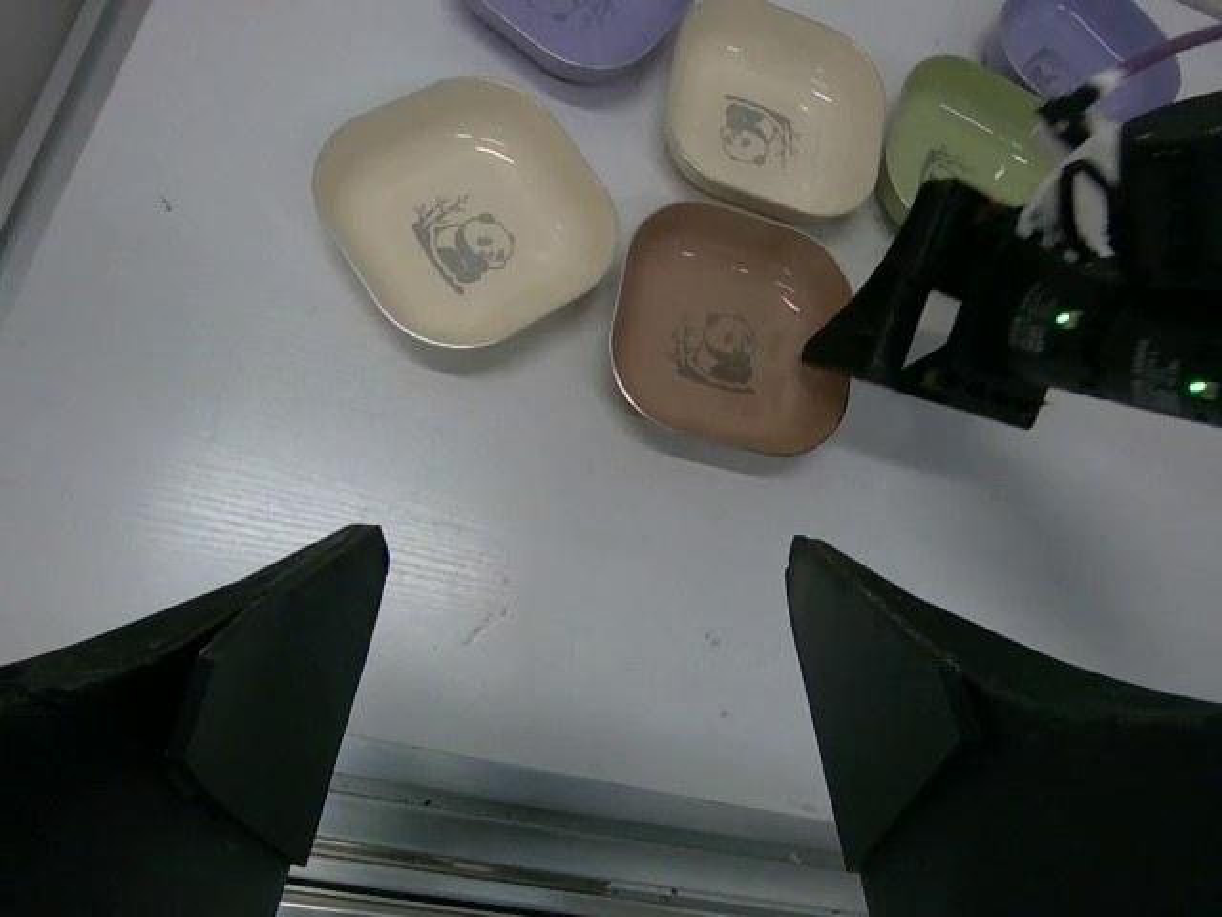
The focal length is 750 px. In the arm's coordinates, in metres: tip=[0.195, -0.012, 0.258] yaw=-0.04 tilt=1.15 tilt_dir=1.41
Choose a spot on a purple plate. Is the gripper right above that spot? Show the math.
Purple plate: at (583, 39)
Going straight down, the gripper lands at: (475, 613)
Gap right in the picture ≈ 0.046 m
Gap up in the picture ≈ 0.357 m
Picture right, in the arm's axes = (cos(yaw), sin(yaw)) = (cos(-0.04), sin(-0.04)) = (0.999, -0.040)
Picture up, in the arm's axes = (-sin(yaw), cos(yaw)) = (0.040, 0.999)
Move = gap right * picture right + gap up * picture up = 0.046 * (0.999, -0.040) + 0.357 * (0.040, 0.999) = (0.060, 0.355) m
Target = tip + move = (0.195, -0.012) + (0.060, 0.355) = (0.255, 0.343) m
Length of the move = sqrt(0.060^2 + 0.355^2) = 0.360 m
Lined up (within 0.02 m)? 0.360 >= 0.02, so no
